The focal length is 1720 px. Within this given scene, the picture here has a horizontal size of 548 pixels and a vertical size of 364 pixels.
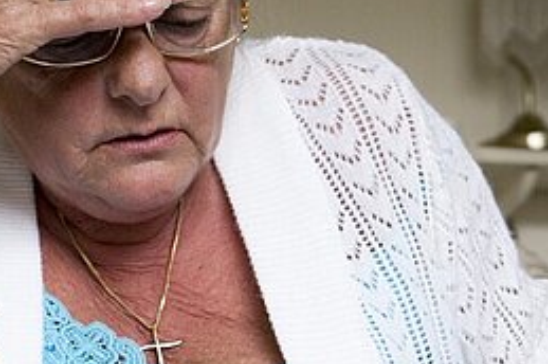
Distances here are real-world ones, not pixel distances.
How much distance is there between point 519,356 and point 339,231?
6.7 inches

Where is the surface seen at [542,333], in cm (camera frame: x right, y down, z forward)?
(21, 12, 134)

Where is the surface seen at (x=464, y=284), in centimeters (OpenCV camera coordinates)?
(14, 8, 132)

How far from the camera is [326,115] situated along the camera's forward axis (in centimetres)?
135

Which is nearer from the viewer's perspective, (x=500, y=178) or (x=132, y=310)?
(x=132, y=310)

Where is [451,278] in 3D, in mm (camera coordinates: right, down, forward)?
(135, 73, 1314)

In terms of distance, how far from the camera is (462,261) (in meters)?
1.32

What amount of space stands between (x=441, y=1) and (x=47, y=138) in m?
1.54

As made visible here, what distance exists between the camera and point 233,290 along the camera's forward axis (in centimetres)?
128

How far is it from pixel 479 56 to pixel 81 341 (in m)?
1.52

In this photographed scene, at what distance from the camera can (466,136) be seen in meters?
2.61

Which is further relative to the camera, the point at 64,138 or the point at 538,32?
the point at 538,32

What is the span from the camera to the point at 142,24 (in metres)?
1.07

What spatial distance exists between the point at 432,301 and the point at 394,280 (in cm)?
3

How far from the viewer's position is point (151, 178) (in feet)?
3.77

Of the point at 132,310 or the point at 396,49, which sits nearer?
the point at 132,310

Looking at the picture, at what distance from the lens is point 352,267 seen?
127 cm

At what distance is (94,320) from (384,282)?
215 mm

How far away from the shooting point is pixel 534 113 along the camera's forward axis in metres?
2.50

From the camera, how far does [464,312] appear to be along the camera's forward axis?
1.31 m

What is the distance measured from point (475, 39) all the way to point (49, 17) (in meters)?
1.65
